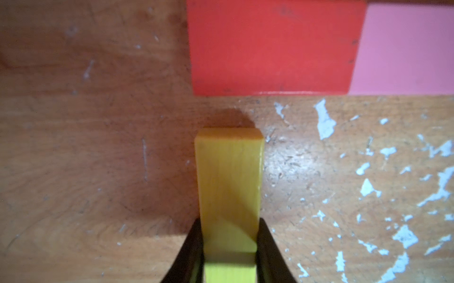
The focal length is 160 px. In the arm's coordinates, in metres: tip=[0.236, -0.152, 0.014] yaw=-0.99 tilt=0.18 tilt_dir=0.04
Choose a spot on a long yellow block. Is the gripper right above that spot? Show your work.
Long yellow block: pixel (229, 149)
Going straight down, the gripper lands at: (229, 226)
Error right in the picture ≈ -0.001 m
Error up in the picture ≈ 0.052 m
Picture right, in the arm's axes = (cos(yaw), sin(yaw)) = (cos(-0.99), sin(-0.99)) = (0.549, -0.836)
Picture up, in the arm's axes = (-sin(yaw), cos(yaw)) = (0.836, 0.549)
Move = error right × picture right + error up × picture up = -0.001 × (0.549, -0.836) + 0.052 × (0.836, 0.549) = (0.043, 0.029) m
Goal = tip + move = (0.236, -0.152) + (0.043, 0.029) = (0.279, -0.123) m
Length of the move = √(0.043² + 0.029²) = 0.052 m
Lined up (within 0.02 m)? 0.052 ≥ 0.02, so no
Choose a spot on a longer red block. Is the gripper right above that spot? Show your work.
Longer red block: pixel (309, 55)
Going straight down, the gripper lands at: (229, 226)
Error right in the picture ≈ 0.028 m
Error up in the picture ≈ 0.087 m
Picture right, in the arm's axes = (cos(yaw), sin(yaw)) = (cos(-0.99), sin(-0.99)) = (0.549, -0.836)
Picture up, in the arm's axes = (-sin(yaw), cos(yaw)) = (0.836, 0.549)
Move = error right × picture right + error up × picture up = 0.028 × (0.549, -0.836) + 0.087 × (0.836, 0.549) = (0.088, 0.024) m
Goal = tip + move = (0.236, -0.152) + (0.088, 0.024) = (0.324, -0.128) m
Length of the move = √(0.088² + 0.024²) = 0.091 m
Lined up (within 0.02 m)? 0.091 ≥ 0.02, so no
